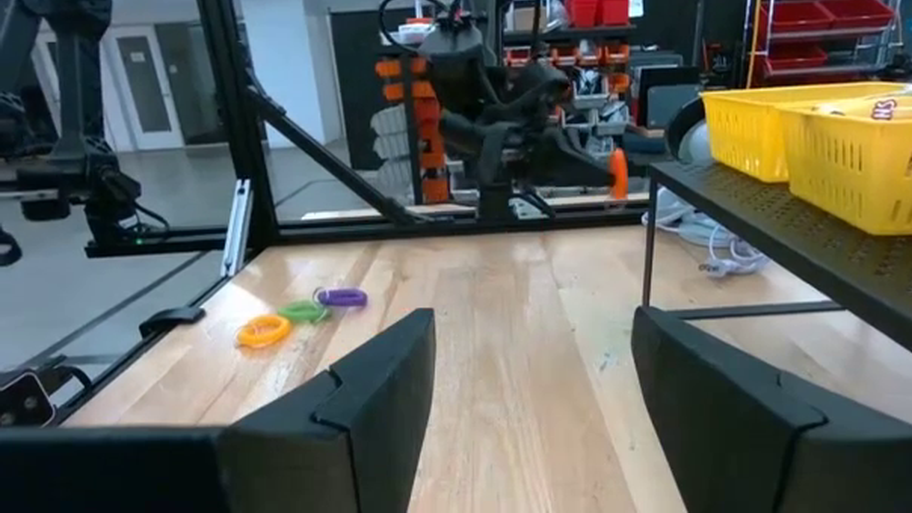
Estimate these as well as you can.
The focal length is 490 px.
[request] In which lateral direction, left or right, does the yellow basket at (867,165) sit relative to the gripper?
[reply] Right.
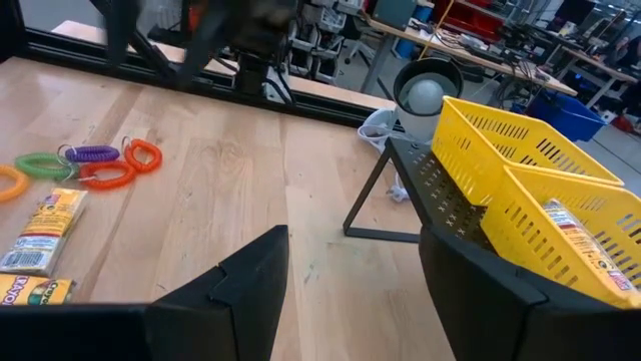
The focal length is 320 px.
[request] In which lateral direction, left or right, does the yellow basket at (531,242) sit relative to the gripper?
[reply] Right.
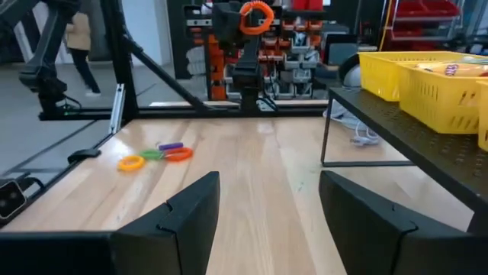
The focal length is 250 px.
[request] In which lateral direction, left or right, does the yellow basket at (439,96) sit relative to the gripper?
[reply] Right.
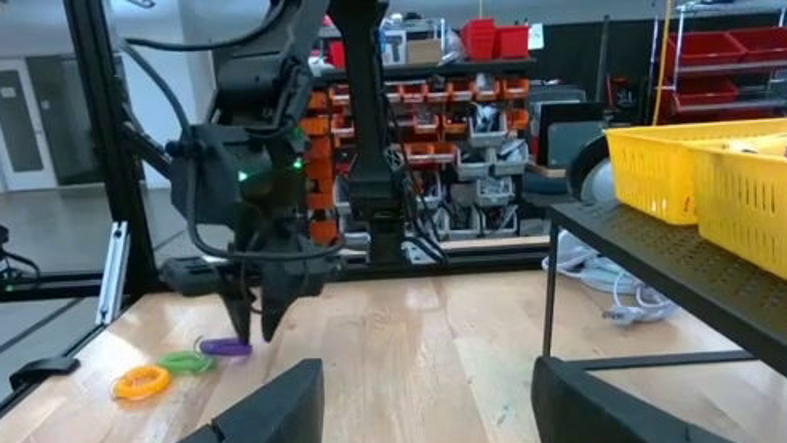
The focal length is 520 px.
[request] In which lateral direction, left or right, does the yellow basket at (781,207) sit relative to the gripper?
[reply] Right.
